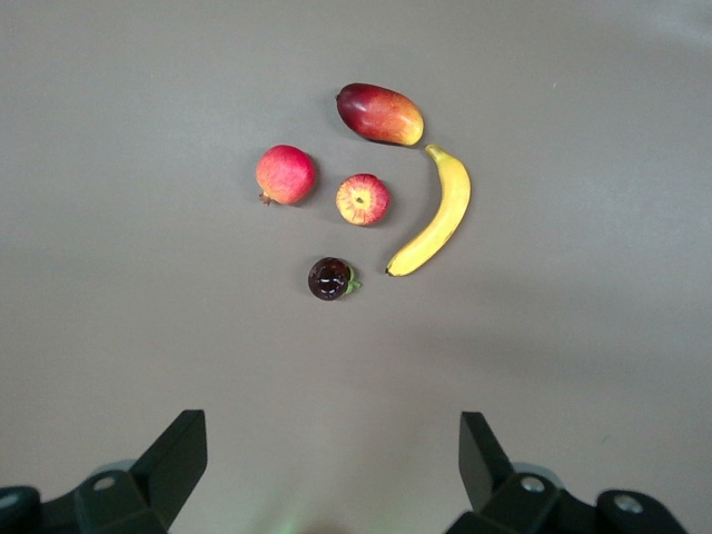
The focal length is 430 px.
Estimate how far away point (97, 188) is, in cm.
65.8
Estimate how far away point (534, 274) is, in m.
0.625
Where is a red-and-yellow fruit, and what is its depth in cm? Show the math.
Pixel: (376, 111)
Edge pixels: (337, 103), (423, 125)
Apparent size = sqrt((423 - 337)**2 + (125 - 103)**2) = 89 px
Actual size ~ 11.8 cm
Distance = focal length * actual size / apparent size = 430 * 11.8 / 89 = 57.0 cm
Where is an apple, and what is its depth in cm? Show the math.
Pixel: (362, 195)
Edge pixels: (344, 181), (381, 218)
Apparent size = sqrt((381 - 344)**2 + (218 - 181)**2) = 52 px
Actual size ~ 6.9 cm
Distance = focal length * actual size / apparent size = 430 * 6.9 / 52 = 57.1 cm
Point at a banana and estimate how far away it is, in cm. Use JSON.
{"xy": [434, 236], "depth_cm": 59.2}
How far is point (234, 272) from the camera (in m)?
0.663
